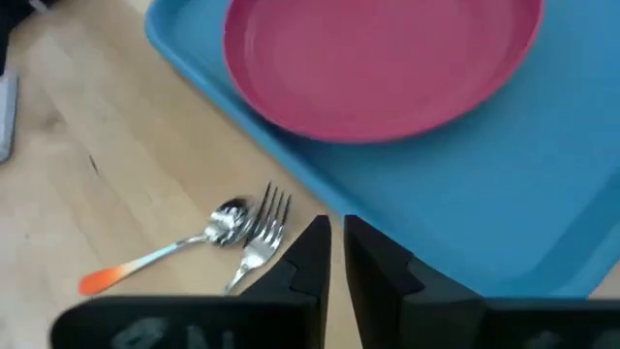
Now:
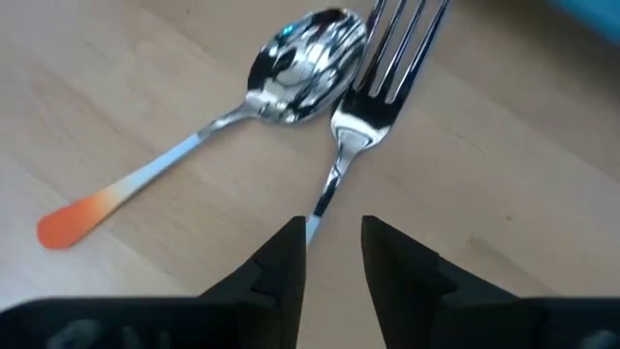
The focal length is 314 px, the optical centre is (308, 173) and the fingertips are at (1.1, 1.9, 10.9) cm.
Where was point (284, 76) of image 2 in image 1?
[219, 224]
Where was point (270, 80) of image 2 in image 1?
[214, 225]
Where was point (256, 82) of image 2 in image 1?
[208, 224]
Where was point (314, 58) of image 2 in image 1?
[230, 220]
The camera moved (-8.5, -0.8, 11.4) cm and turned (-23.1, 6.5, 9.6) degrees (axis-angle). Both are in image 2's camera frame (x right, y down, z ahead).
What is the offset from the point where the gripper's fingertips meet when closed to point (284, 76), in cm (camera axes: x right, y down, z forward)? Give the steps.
Same point in image 1: (219, 224)
Lens distortion: small
Corrected for the turn = (219, 224) rotated by (23.1, -6.5, -9.6) degrees = (177, 114)
Disparity in x = 177 − 284 = -107 px
Pixels from centre = 177 − 308 = -131 px
Depth = (focal length × move right − pixels from centre × move ahead) / disparity = (314 × (-8.5) − (-131) × 11.4) / (-107) = (-2669 − (-1493.4)) / (-107) = -1175.6 / (-107) = 11.0 cm
Right of the camera = (x − centre x) × depth / focal length = (284 − 308) × 11.0 / 314 = -0.8 cm
Down from the camera = (y − centre y) × depth / focal length = (76 − 173) × 11.0 / 314 = -3.4 cm
From the fingertips = (right, down, depth) − fingertips = (-0.8, -3.4, 11.0) − (1.1, 1.9, 10.9) = (-1.9, -5.3, 0.1) cm
Would the fingertips close on that exact spot? no
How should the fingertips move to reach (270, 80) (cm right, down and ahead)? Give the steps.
Same point in image 1: (214, 225)
Lens distortion: small
Corrected for the turn = (214, 225) rotated by (23.1, -6.5, -9.6) degrees = (172, 116)
Disparity in x = 172 − 270 = -98 px
Pixels from centre = 172 − 308 = -136 px
Depth = (focal length × move right − pixels from centre × move ahead) / disparity = (314 × (-8.5) − (-136) × 11.4) / (-98) = (-2669 − (-1550.4)) / (-98) = -1118.6 / (-98) = 11.4 cm
Right of the camera = (x − centre x) × depth / focal length = (270 − 308) × 11.4 / 314 = -1.4 cm
Down from the camera = (y − centre y) × depth / focal length = (80 − 173) × 11.4 / 314 = -3.4 cm
From the fingertips = (right, down, depth) − fingertips = (-1.4, -3.4, 11.4) − (1.1, 1.9, 10.9) = (-2.5, -5.3, 0.5) cm
Would the fingertips close on that exact spot? no
